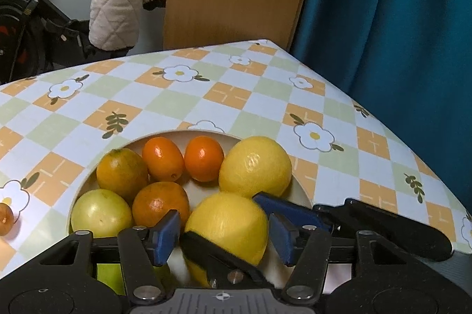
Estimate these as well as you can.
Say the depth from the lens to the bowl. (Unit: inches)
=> 7.1
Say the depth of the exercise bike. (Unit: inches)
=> 31.2
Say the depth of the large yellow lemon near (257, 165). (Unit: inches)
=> 7.7
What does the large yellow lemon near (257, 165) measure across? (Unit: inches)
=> 2.2
